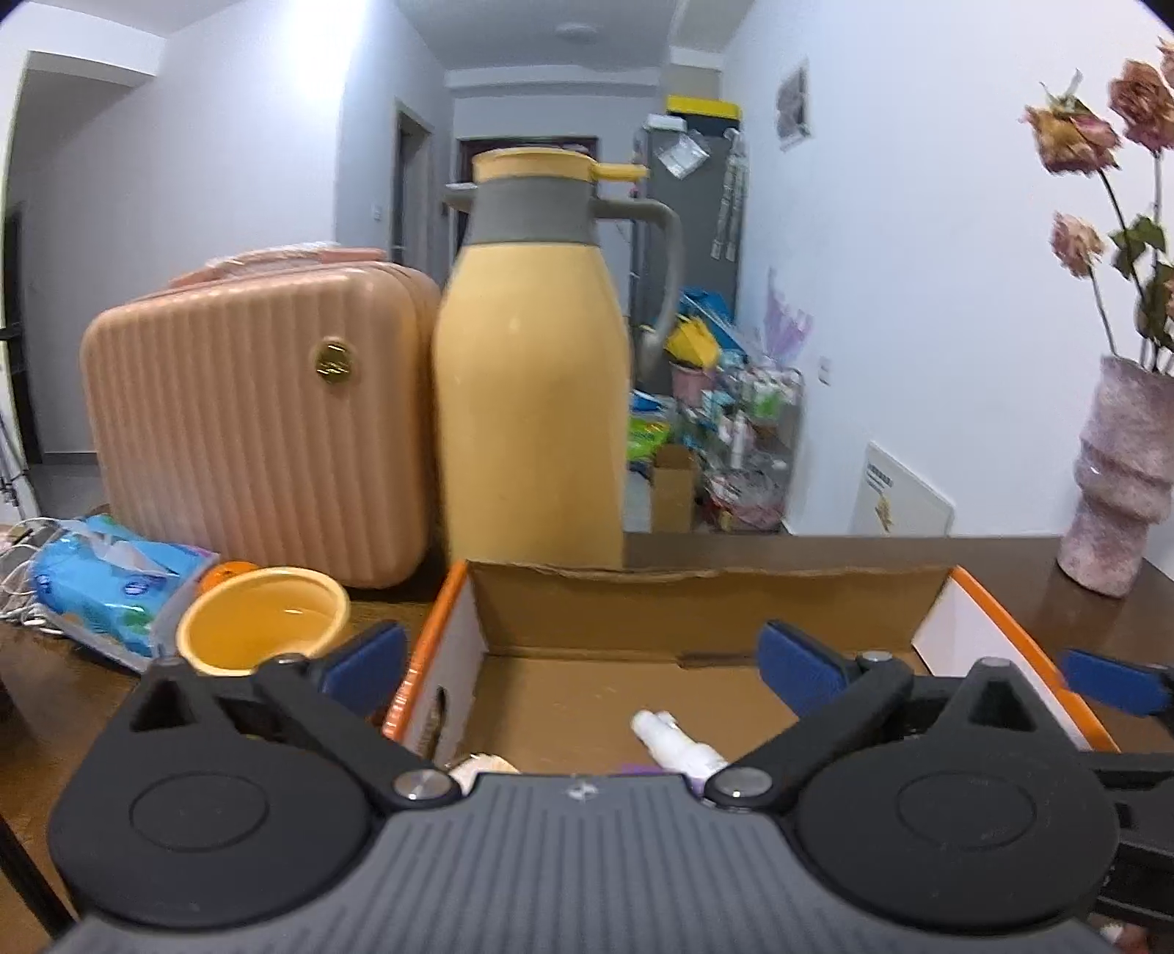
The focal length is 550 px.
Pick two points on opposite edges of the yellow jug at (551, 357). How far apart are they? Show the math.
Actual size: about 14.8 cm
Edges: (434, 347), (651, 367)
Apparent size = sqrt((651 - 434)^2 + (367 - 347)^2) = 218 px
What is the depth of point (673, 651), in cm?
33.6
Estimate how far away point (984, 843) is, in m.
0.039
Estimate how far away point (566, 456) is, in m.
0.353
